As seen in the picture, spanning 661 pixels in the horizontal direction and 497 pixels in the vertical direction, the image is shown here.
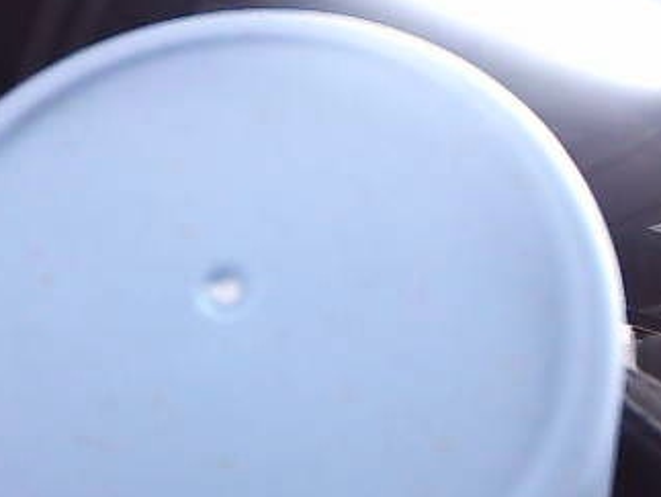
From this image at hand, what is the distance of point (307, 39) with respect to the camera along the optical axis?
0.324 ft

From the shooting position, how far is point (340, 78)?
97mm

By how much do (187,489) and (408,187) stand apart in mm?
35

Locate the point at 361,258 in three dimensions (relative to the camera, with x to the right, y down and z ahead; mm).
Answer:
(3, 1, 89)

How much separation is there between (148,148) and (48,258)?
1.5cm

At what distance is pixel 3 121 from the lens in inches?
3.75

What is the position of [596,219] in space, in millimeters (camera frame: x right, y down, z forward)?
(26, -3, 90)

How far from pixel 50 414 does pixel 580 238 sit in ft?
0.17

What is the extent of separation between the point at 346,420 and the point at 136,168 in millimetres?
33

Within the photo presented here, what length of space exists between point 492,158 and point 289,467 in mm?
36

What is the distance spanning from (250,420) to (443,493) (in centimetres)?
1.7

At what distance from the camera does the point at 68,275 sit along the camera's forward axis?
88mm

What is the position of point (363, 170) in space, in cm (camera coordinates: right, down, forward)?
(0.3, -0.8, 9.2)

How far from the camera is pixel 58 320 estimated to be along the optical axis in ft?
0.28

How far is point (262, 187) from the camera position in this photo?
92 mm

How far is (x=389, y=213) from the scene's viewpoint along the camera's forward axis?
0.297 ft

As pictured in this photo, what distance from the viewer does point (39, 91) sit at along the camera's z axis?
9.7cm

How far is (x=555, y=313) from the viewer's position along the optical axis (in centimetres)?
8.6
